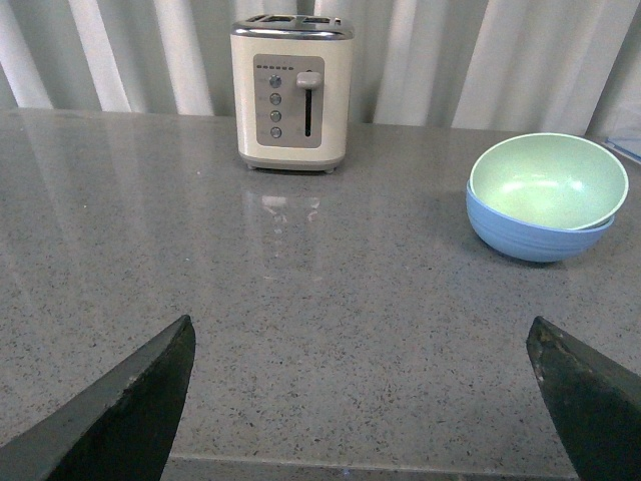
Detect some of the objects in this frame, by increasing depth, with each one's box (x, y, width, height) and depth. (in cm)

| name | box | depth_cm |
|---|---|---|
| blue bowl | [467, 182, 147, 81] | 35.1 |
| light green bowl | [470, 133, 159, 96] | 41.9 |
| cream toaster | [230, 14, 124, 158] | 46.4 |
| white curtain | [0, 0, 641, 135] | 71.4 |

